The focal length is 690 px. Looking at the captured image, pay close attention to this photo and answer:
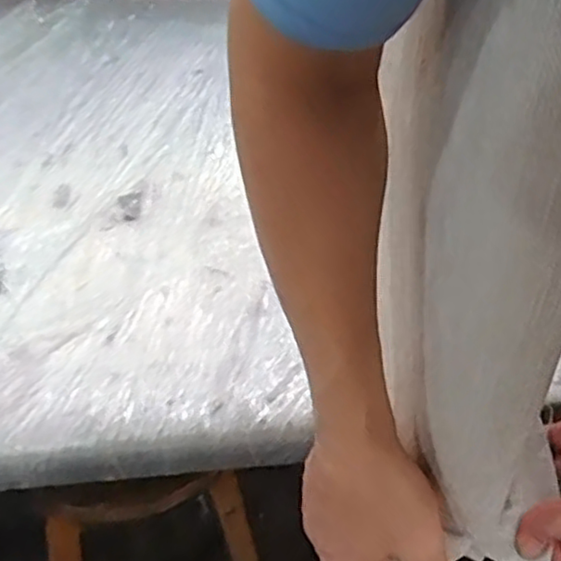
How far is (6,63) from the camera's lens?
1088 millimetres

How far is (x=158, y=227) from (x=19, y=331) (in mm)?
189

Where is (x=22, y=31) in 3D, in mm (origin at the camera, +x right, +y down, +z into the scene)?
(-447, -433, 1198)

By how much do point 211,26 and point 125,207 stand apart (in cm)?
62.5

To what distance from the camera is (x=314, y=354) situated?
40.6 cm

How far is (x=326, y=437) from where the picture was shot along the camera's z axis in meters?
0.403

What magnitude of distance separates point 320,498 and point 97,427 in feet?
0.601

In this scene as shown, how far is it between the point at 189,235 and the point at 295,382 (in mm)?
239

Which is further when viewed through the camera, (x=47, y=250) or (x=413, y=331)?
(x=47, y=250)

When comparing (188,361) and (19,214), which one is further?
(19,214)

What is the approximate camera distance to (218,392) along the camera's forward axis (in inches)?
21.44

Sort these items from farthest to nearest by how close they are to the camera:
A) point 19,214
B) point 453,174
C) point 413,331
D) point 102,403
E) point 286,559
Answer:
point 286,559 → point 19,214 → point 102,403 → point 413,331 → point 453,174

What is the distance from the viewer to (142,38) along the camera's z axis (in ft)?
3.934

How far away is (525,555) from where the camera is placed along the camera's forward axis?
0.453 metres

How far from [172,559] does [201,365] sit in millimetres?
642

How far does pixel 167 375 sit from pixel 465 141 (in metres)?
0.326

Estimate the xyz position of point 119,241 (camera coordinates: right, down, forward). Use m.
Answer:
(-0.164, -0.040, 0.708)

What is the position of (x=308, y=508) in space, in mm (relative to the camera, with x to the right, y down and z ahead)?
(18, 147, 451)

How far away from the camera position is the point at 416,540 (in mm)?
410

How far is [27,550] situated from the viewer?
1169 mm

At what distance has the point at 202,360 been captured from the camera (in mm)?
569

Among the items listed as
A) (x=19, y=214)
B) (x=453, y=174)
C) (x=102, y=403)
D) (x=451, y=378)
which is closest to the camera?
(x=453, y=174)

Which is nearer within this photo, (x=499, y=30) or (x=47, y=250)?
(x=499, y=30)
